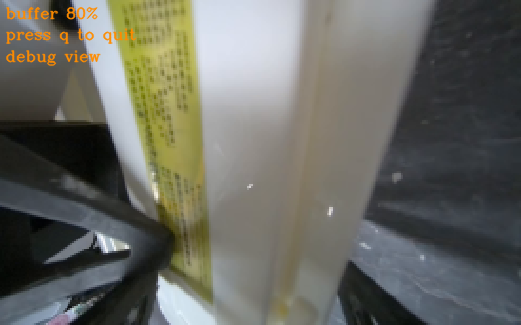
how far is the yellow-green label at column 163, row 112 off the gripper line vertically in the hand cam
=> Roughly 7.5 cm up.
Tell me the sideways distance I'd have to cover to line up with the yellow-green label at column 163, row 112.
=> From here, 3.1 cm left.
